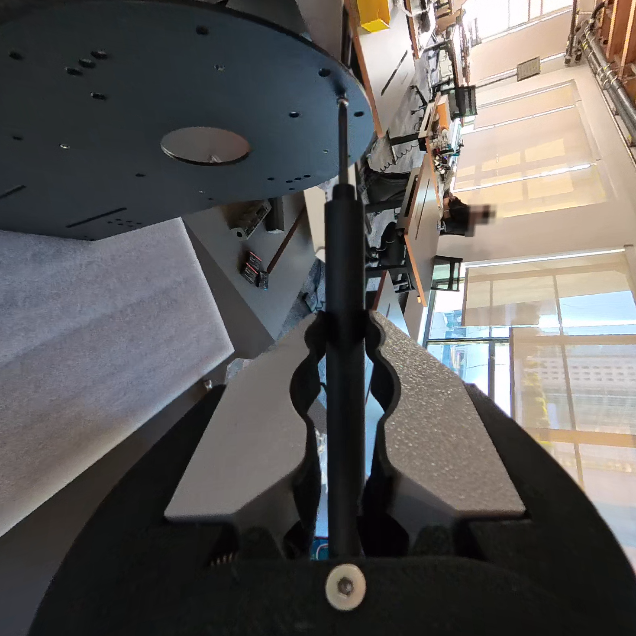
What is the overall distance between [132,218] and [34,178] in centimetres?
7.5

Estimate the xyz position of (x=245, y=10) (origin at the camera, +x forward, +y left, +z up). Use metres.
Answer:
(0.176, 0.030, 0.139)

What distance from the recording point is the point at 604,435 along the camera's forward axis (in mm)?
2943

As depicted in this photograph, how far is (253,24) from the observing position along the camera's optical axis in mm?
108

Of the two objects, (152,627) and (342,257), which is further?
(342,257)

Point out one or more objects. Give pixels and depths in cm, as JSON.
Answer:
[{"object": "grey foam sheet", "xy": [48, 356], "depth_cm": 29.9}, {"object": "small screw", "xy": [343, 99], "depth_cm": 14.1}, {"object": "black screwdriver", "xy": [343, 379], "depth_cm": 13.8}]

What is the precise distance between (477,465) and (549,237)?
5.679m

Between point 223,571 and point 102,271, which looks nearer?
point 223,571

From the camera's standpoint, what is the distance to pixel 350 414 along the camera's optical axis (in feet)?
0.454

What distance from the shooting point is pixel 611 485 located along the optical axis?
2674 mm

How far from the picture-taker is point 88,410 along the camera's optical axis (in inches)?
12.63

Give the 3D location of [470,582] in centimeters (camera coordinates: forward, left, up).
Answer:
(4.5, -2.2, -3.9)

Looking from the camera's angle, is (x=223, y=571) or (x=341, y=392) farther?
(x=341, y=392)

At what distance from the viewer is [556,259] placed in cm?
438.0

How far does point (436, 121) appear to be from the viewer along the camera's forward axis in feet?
12.704

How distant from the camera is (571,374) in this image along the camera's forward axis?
11.311ft

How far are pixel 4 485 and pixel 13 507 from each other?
18 millimetres

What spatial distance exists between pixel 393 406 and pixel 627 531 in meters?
3.829
